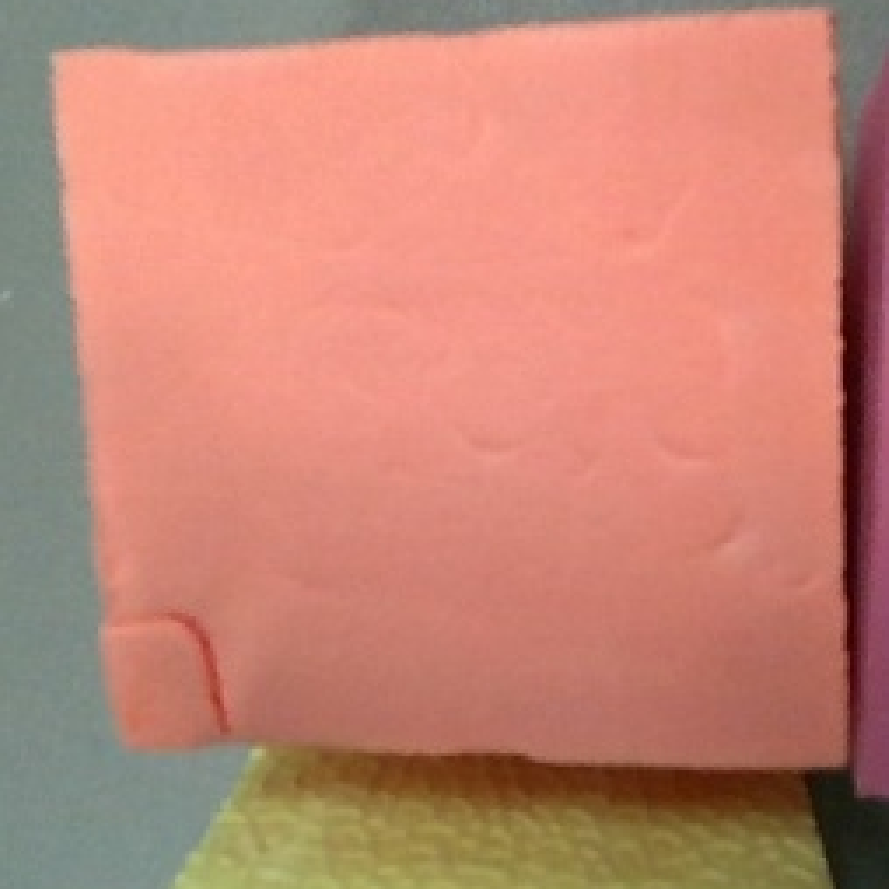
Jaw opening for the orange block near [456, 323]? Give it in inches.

about 2.4 in

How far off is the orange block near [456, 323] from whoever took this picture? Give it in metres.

about 0.106 m

